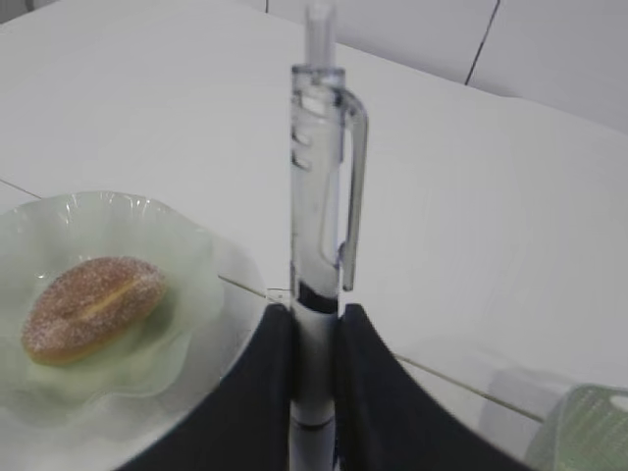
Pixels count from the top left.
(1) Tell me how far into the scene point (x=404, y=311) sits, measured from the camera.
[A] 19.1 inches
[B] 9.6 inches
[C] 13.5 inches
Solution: A
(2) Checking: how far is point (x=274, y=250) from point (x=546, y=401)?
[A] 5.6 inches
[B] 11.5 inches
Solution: B
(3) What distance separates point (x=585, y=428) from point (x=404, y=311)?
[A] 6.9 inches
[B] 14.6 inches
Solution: A
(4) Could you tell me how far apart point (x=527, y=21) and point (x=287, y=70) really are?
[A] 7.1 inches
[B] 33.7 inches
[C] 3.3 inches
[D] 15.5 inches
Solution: D
